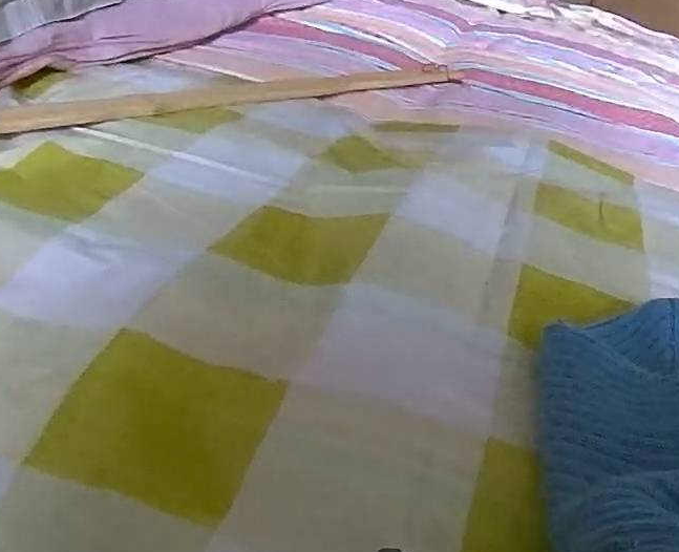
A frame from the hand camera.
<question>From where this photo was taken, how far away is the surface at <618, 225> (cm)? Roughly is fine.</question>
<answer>37 centimeters</answer>
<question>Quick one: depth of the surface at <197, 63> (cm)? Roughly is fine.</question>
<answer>53 centimeters</answer>
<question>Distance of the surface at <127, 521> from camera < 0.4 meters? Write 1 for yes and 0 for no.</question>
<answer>1</answer>
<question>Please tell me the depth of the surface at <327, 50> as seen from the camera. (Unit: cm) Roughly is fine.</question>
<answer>62 centimeters</answer>
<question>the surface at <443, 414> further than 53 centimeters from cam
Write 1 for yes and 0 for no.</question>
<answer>0</answer>
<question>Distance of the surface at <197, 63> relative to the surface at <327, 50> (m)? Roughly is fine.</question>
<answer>0.13 meters</answer>
